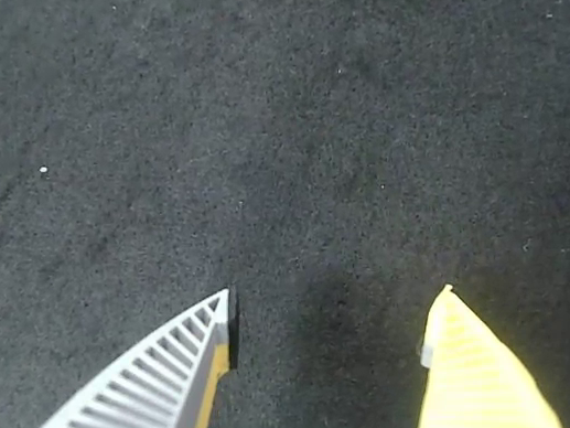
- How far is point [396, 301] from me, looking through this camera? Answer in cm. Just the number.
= 15.4
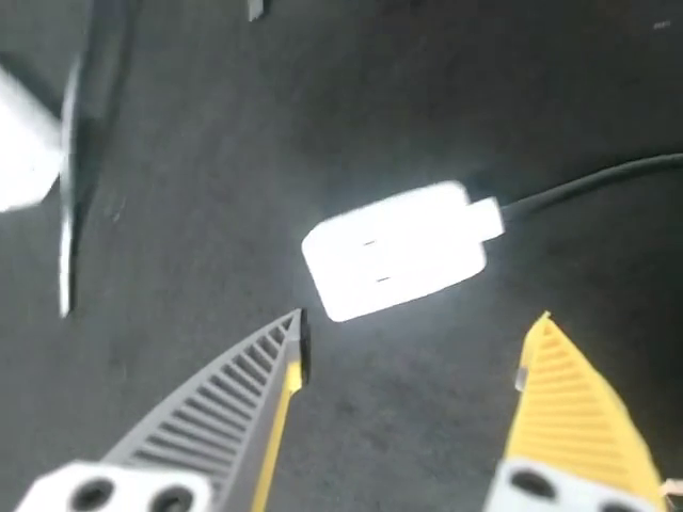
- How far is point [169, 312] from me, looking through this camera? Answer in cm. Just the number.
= 19.0
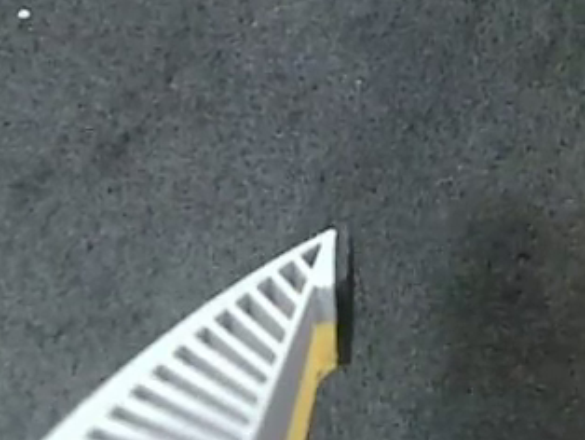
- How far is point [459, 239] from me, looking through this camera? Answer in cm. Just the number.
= 15.5
